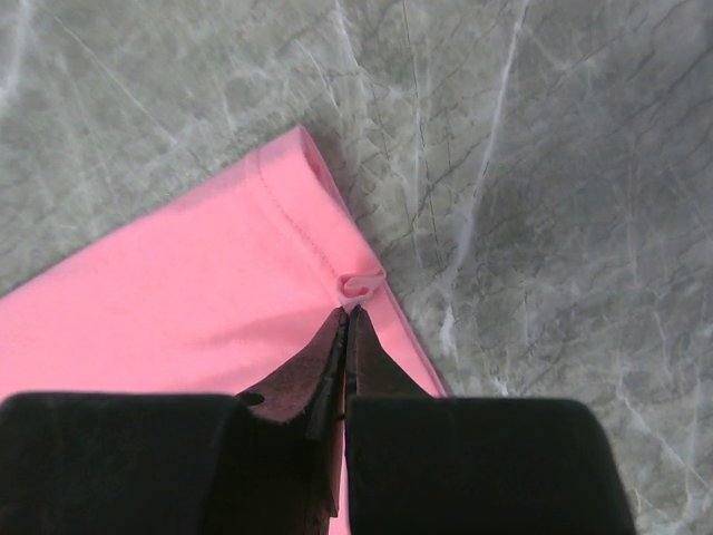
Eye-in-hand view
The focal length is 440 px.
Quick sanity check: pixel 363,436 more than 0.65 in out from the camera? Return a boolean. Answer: true
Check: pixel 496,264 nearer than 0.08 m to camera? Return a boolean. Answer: false
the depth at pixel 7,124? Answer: 165 mm
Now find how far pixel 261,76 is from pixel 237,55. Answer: 10 mm
